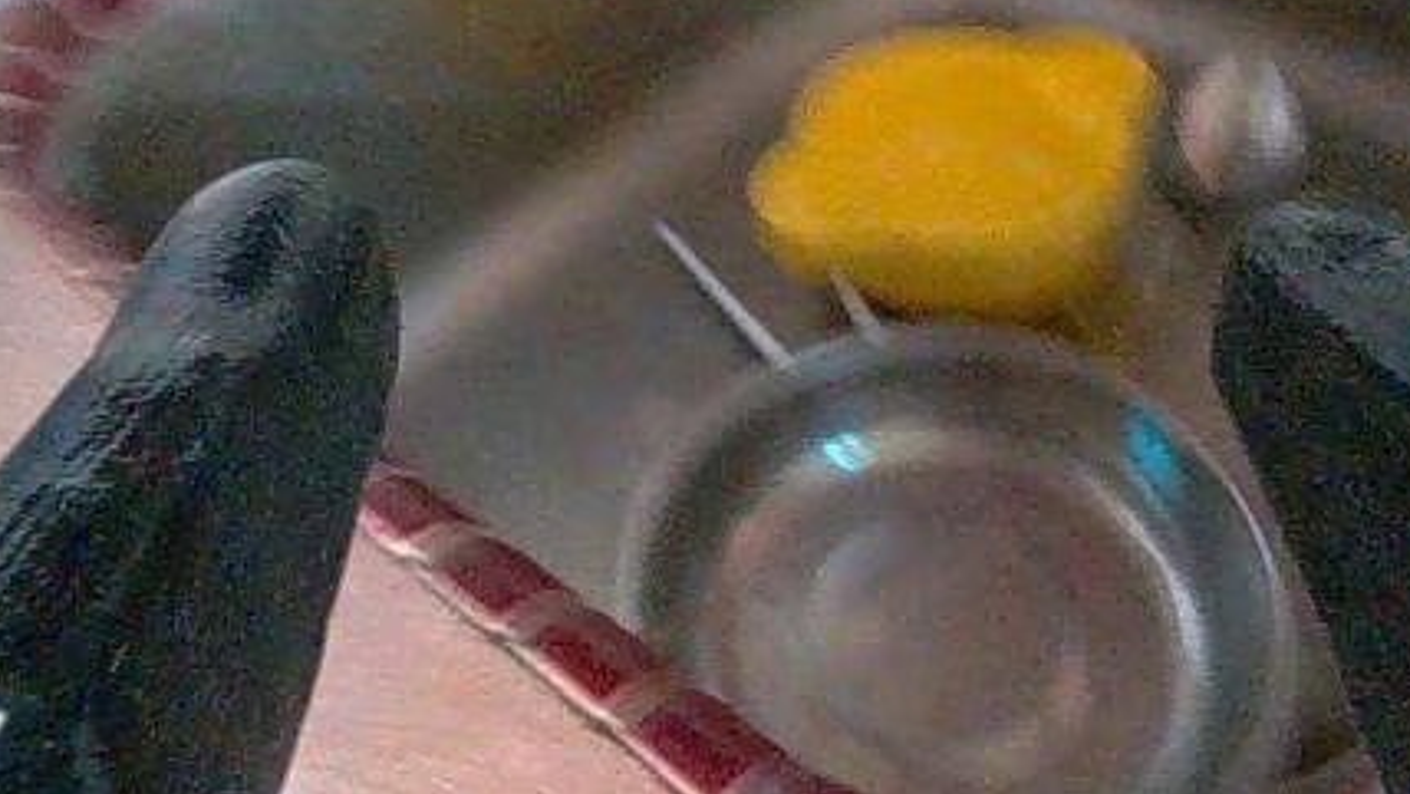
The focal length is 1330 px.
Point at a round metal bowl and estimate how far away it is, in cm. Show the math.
Position in the image: (953, 565)
Endpoints: (730, 402), (1243, 783)
Apparent size = √((1243 - 730)² + (783 - 402)²) = 639 px
Physical size ≈ 15.6 cm
Distance = focal length · physical size / apparent size = 1330 · 15.6 / 639 = 32.5 cm
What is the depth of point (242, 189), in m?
0.095
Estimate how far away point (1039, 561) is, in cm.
34.8
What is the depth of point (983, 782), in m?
0.310
